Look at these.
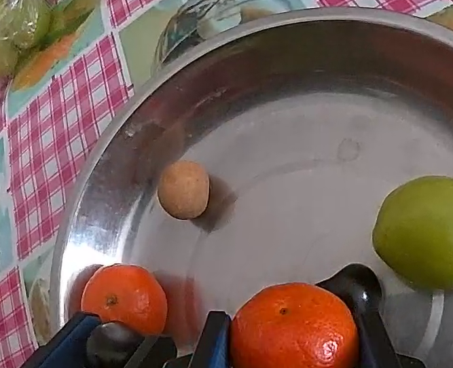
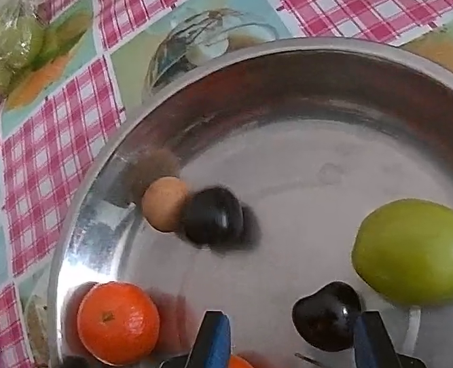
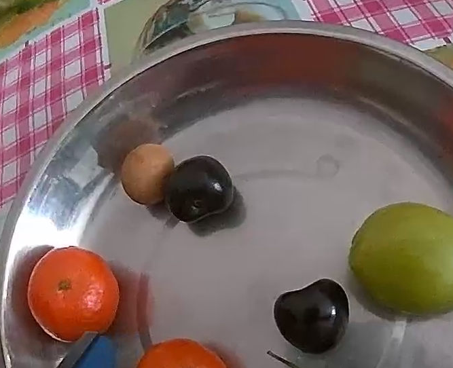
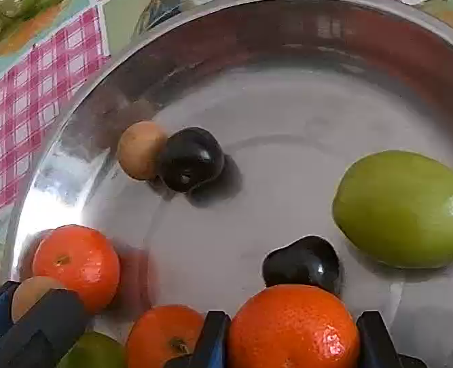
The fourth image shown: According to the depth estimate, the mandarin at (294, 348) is 97 mm from the camera.
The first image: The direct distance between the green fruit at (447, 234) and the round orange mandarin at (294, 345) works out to 61 mm.
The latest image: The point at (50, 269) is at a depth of 162 mm.
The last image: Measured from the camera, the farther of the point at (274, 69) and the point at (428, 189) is the point at (274, 69).
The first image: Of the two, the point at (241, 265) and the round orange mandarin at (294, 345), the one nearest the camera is the round orange mandarin at (294, 345).
